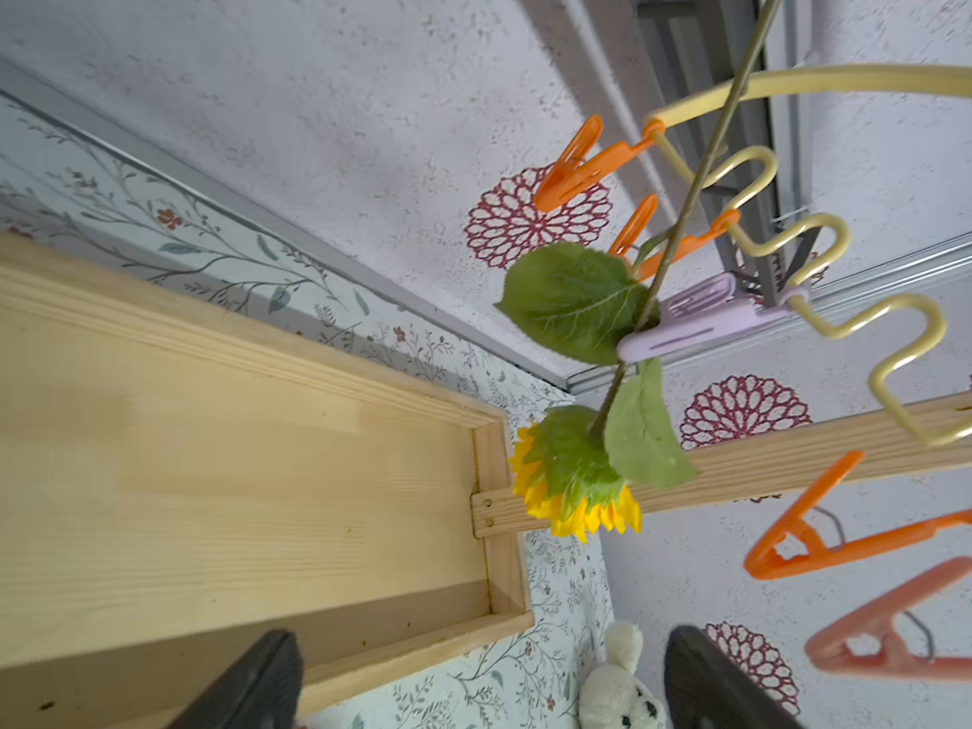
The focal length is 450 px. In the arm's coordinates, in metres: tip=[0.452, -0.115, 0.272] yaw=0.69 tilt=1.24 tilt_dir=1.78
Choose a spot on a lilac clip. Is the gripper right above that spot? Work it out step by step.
Lilac clip: at (705, 313)
Where the gripper would land: (84, 662)
Gap right in the image ≈ 0.095 m
Gap up in the image ≈ 0.126 m
Image right, in the arm's axes = (cos(yaw), sin(yaw)) = (cos(0.69), sin(0.69)) = (0.771, 0.637)
Image up, in the arm's axes = (-sin(yaw), cos(yaw)) = (-0.637, 0.771)
Move = gap right × image right + gap up × image up = 0.095 × (0.771, 0.637) + 0.126 × (-0.637, 0.771) = (-0.007, 0.158) m
Target = tip + move = (0.452, -0.115) + (-0.007, 0.158) = (0.445, 0.043) m
Distance to move = √((-0.007)² + 0.158²) = 0.158 m
Lined up (within 0.02 m)? 0.158 ≥ 0.02, so no
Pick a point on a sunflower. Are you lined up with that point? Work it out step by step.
Sunflower: at (571, 489)
Where the gripper would land: (84, 662)
Gap right in the image ≈ 0.136 m
Gap up in the image ≈ 0.080 m
Image right, in the arm's axes = (cos(yaw), sin(yaw)) = (cos(0.69), sin(0.69)) = (0.771, 0.637)
Image up, in the arm's axes = (-sin(yaw), cos(yaw)) = (-0.637, 0.771)
Move = gap right × image right + gap up × image up = 0.136 × (0.771, 0.637) + 0.080 × (-0.637, 0.771) = (0.054, 0.148) m
Target = tip + move = (0.452, -0.115) + (0.054, 0.148) = (0.506, 0.033) m
Distance to move = √(0.054² + 0.148²) = 0.158 m
Lined up (within 0.02 m)? 0.158 ≥ 0.02, so no
